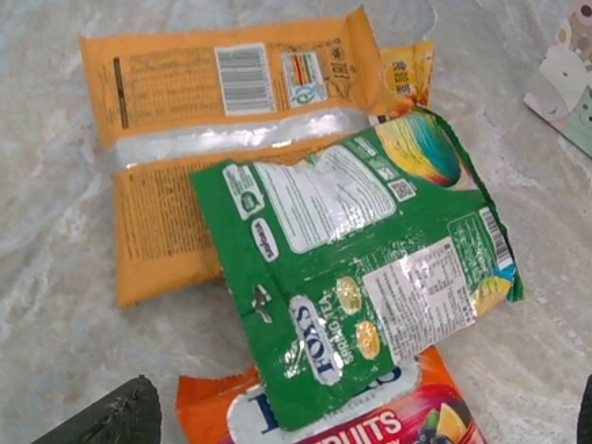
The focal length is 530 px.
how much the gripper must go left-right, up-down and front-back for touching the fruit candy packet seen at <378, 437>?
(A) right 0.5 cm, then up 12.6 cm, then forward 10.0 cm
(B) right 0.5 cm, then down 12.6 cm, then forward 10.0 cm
(B) right 0.5 cm, then down 12.6 cm, then forward 10.0 cm
